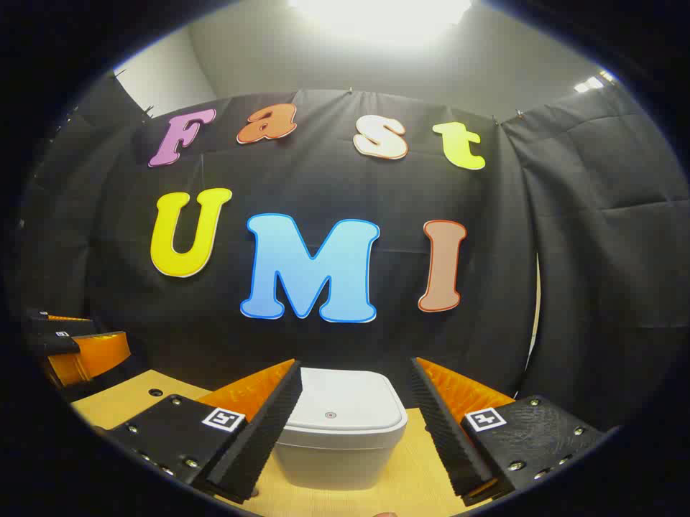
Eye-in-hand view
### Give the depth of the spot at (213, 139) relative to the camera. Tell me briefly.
The spot at (213, 139) lies at roughly 0.621 metres from the camera.

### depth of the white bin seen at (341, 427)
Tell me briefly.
The camera is separated from the white bin seen at (341, 427) by 0.213 metres.

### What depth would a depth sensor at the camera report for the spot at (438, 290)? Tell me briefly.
From where the picture was taken, the spot at (438, 290) is about 0.605 metres away.

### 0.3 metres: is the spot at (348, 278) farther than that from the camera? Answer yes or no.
yes

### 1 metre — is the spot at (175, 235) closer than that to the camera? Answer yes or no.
yes

